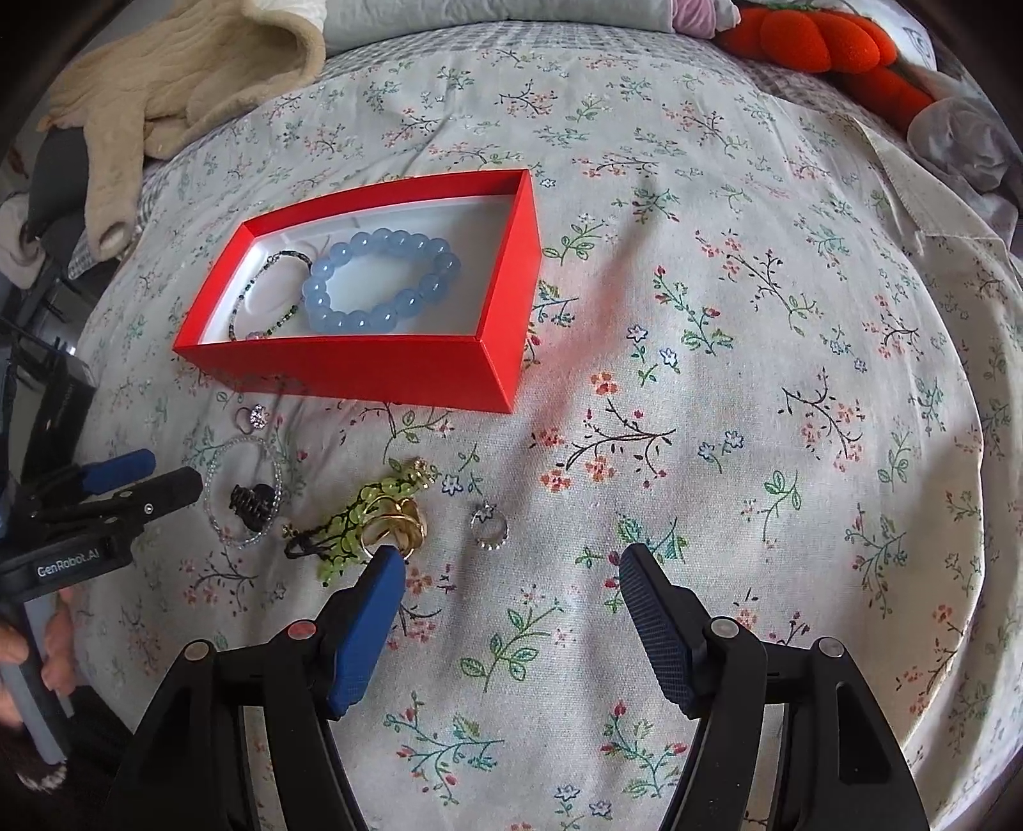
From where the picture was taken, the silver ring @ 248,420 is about 19 centimetres away.
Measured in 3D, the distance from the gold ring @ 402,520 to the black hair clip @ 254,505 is 9 centimetres.
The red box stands 5 centimetres high.
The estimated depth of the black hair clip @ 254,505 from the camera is 17 centimetres.
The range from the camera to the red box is 13 centimetres.
